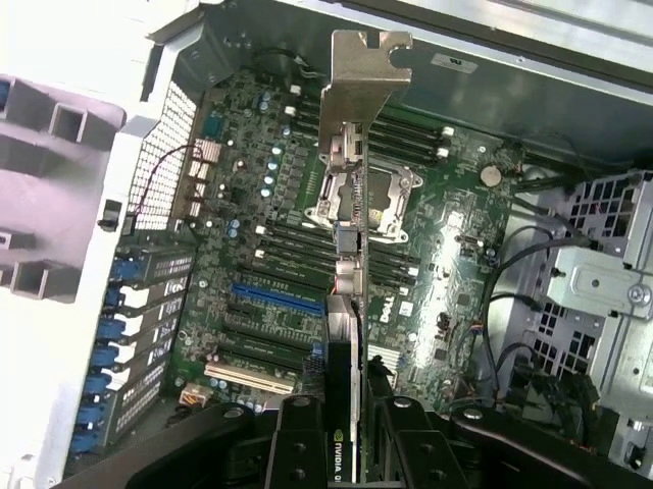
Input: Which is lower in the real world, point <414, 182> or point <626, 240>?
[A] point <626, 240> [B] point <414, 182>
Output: [B] point <414, 182>
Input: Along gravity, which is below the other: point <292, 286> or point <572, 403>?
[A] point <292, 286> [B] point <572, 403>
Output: [A] point <292, 286>
